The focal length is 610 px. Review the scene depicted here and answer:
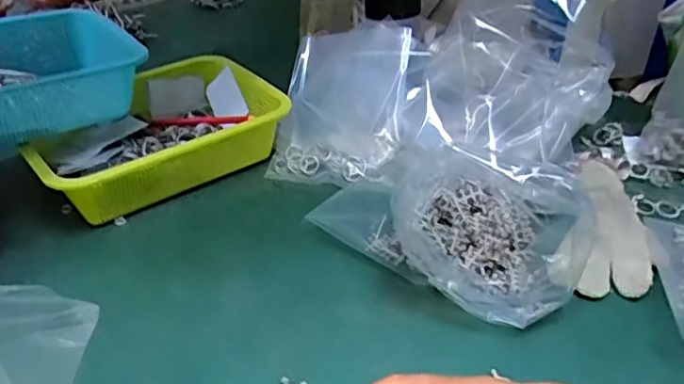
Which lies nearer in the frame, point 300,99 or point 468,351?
point 468,351

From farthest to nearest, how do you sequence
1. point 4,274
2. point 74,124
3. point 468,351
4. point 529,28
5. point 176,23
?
point 176,23, point 529,28, point 74,124, point 4,274, point 468,351

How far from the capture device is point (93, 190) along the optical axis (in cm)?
58.3

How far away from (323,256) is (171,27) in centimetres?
64.4

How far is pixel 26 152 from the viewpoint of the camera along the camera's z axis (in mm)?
584

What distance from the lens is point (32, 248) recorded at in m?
0.589

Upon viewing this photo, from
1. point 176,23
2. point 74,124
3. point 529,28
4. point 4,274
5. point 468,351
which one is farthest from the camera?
point 176,23

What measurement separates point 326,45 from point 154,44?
0.394 metres

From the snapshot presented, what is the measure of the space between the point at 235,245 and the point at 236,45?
0.408 metres

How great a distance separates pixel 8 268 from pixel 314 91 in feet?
1.356

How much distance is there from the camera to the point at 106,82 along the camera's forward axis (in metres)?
0.606

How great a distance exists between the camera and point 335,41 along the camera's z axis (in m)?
0.758

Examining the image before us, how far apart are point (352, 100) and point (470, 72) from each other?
0.490ft

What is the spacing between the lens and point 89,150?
2.114ft

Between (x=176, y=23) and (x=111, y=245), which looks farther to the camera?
(x=176, y=23)

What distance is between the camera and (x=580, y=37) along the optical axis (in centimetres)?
63.5

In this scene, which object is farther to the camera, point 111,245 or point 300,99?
point 300,99

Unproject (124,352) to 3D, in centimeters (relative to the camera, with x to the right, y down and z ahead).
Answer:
(-17.5, 12.9, 48.9)

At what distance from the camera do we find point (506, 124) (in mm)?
734

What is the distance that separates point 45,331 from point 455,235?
0.326 m

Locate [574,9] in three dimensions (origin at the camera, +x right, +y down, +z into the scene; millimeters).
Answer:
(250, -197, 654)

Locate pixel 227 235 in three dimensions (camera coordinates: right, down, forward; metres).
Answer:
(-0.117, 0.045, 0.620)

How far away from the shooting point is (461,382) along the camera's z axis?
12.36 inches
